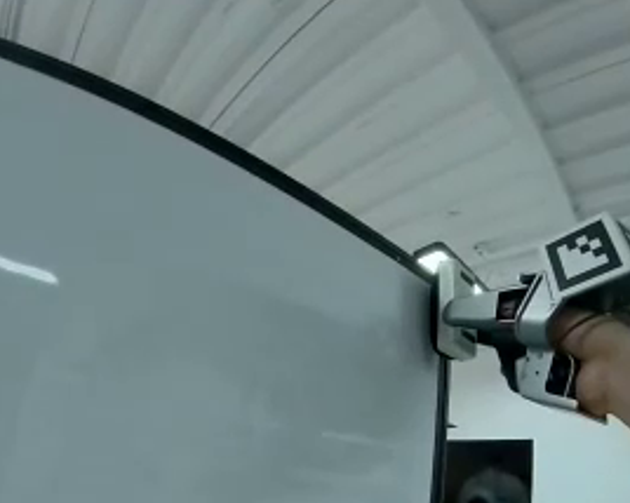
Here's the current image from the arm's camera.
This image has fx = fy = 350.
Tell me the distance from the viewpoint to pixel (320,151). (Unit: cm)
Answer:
Pixel (320,151) sits about 194 cm away.
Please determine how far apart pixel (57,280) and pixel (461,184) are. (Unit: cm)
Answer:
About 198 cm.
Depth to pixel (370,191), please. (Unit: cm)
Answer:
Maybe 211 cm.
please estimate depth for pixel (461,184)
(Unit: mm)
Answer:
1906 mm, roughly.
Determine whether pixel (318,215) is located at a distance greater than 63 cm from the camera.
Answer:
no
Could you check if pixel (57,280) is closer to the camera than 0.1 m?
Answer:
no
